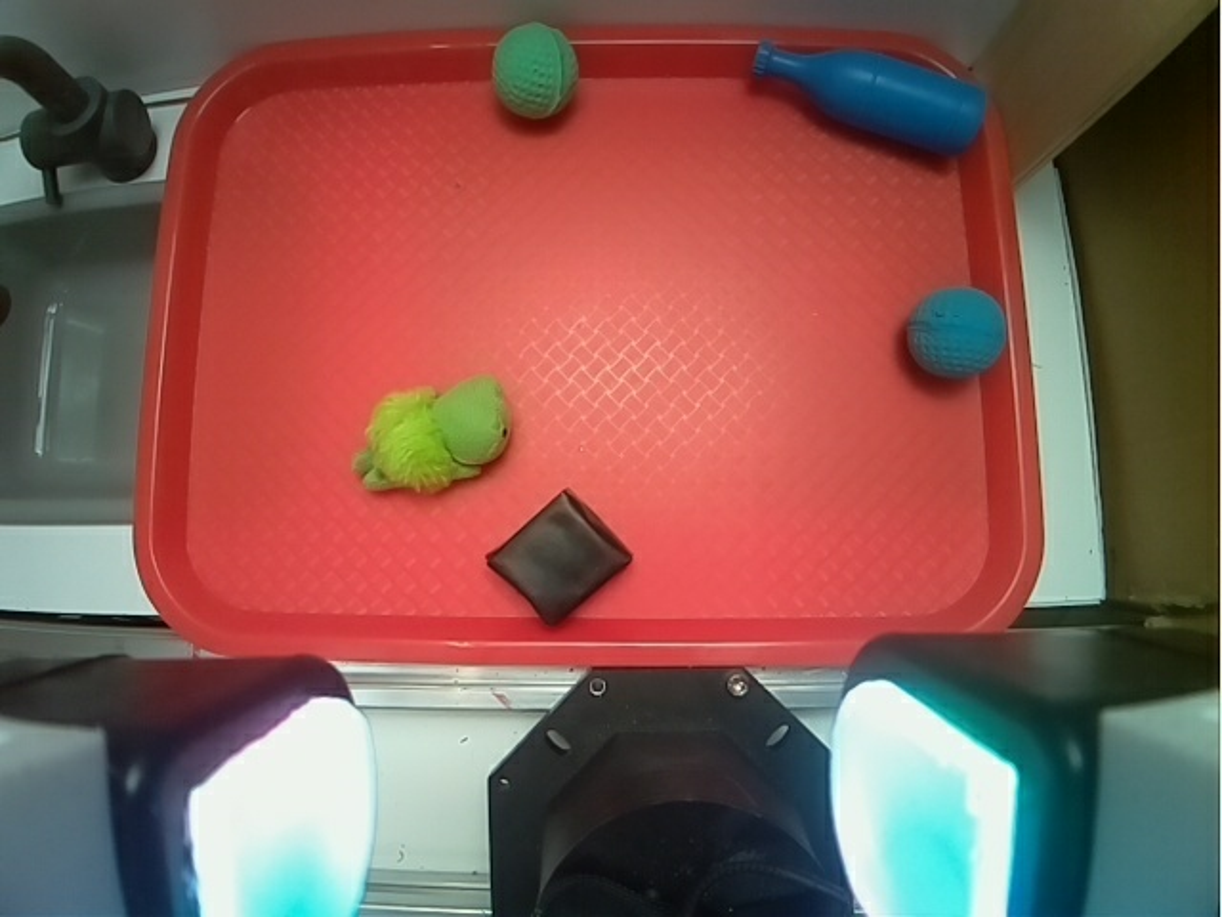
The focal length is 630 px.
Edge to edge, how wide is the blue ball, in millimetres? Format: JSON
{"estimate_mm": 41}
